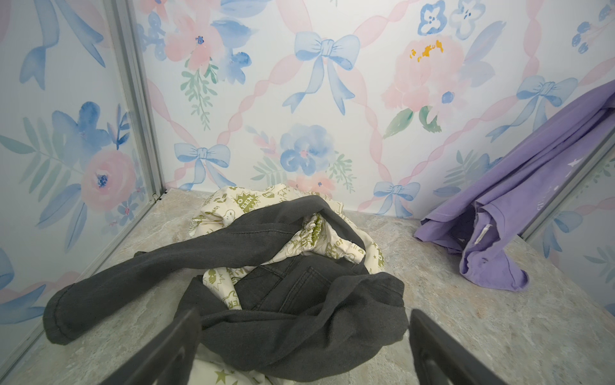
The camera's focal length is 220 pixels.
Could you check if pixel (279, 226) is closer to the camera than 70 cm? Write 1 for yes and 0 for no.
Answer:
1
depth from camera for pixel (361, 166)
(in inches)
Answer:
It's about 24.2 in away.
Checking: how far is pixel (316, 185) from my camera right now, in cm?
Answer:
Pixel (316, 185) sits about 63.9 cm away.
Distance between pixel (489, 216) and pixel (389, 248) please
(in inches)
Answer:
I get 8.5 in.
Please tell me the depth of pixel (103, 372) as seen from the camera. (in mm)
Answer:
Pixel (103, 372) sits about 271 mm away.
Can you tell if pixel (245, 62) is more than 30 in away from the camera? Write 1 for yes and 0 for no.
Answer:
0
